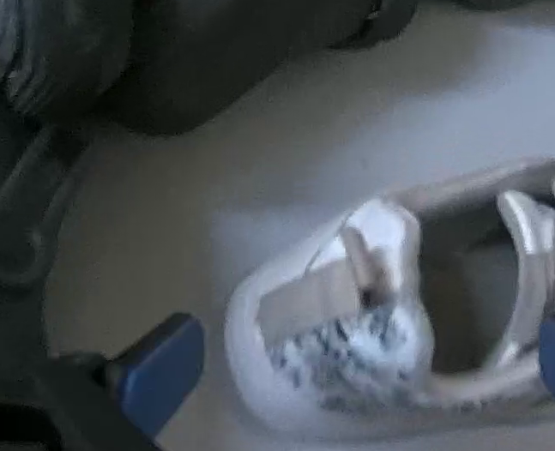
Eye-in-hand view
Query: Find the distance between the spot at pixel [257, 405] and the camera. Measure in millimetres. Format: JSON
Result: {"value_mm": 253}
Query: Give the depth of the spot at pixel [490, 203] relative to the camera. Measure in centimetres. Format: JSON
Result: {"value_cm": 25.6}
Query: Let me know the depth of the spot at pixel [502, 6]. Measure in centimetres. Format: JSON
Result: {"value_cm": 41.9}
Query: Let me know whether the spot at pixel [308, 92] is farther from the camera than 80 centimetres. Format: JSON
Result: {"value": false}
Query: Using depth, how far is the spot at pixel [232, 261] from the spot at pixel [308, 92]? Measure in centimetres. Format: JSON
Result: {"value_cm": 11.0}
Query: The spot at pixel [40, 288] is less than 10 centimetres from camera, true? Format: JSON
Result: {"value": false}
